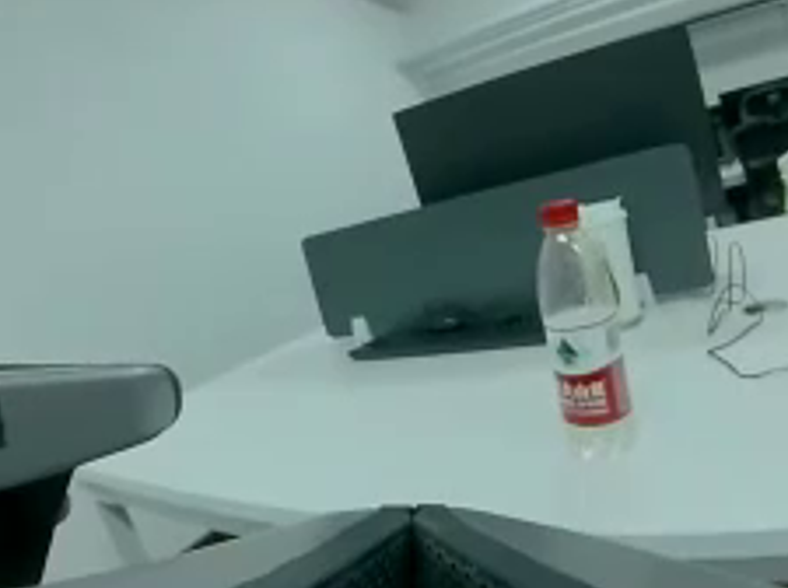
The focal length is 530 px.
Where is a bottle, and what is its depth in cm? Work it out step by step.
Position in the image: (572, 264)
Edges: (559, 201), (603, 427)
Apparent size = √((603 - 559)² + (427 - 201)²) = 230 px
Physical size ≈ 20.0 cm
Distance from the camera = focal length × physical size / apparent size = 530 × 20.0 / 230 = 46.1 cm
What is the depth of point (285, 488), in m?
0.55
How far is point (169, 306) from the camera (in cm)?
178.6
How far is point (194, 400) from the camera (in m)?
1.00
